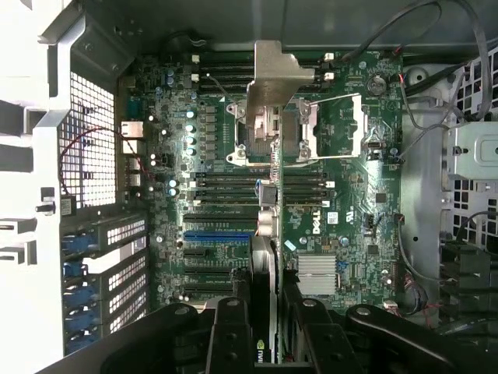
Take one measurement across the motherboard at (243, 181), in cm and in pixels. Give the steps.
True size ≈ 30.1 cm
Edge pixels: (127, 182), (399, 181)
Apparent size = √((399 − 127)² + (182 − 181)²) = 272 px
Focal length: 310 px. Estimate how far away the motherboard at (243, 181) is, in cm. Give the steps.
Distance from the camera = focal length × true size ÷ apparent size = 310 × 30.1 ÷ 272 = 34.3 cm
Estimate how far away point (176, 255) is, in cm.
35.4
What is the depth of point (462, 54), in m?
0.337
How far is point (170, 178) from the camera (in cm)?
35.0
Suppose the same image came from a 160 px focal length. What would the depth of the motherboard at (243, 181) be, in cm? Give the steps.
Distance from the camera = focal length × true size ÷ apparent size = 160 × 30.1 ÷ 272 = 17.7 cm
